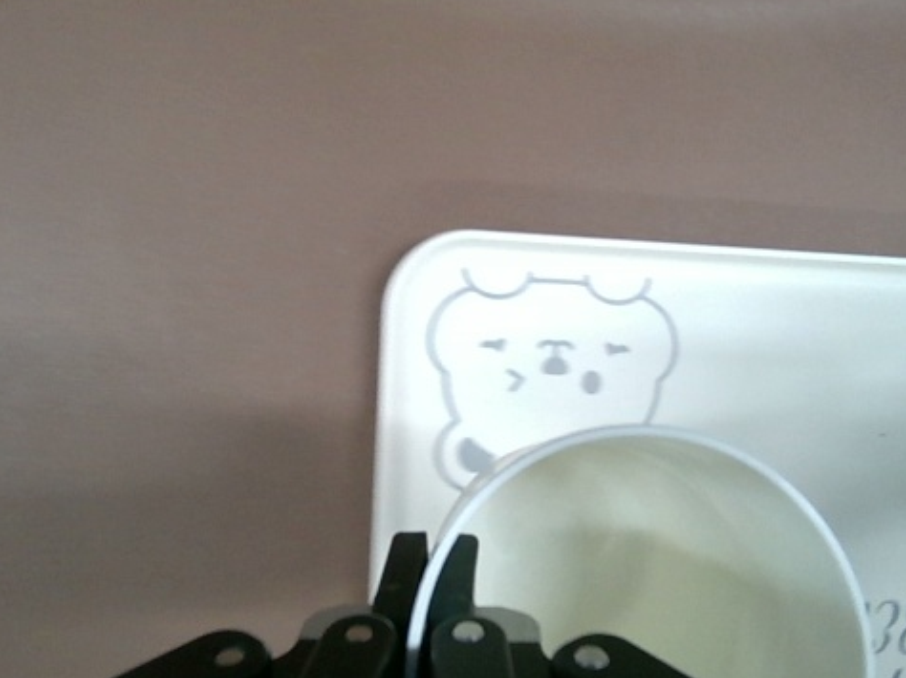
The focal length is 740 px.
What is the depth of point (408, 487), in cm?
28.9
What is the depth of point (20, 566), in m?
0.273
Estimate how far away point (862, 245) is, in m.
0.321
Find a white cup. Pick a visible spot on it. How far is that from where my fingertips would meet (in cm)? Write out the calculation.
Where the fingertips would meet: at (431, 603), depth ~ 16.4 cm
White cup: at (652, 535), depth ~ 19.7 cm
Ahead = object depth - fingertip depth = 19.7 - 16.4 = 3.3 cm
Right of the fingertips ~ 5.7 cm
Down from the fingertips ~ -0.6 cm
Distance = sqrt(ahead**2 + right**2 + down**2) = sqrt(3.3**2 + 5.7**2 + (-0.6)**2) = 6.6 cm
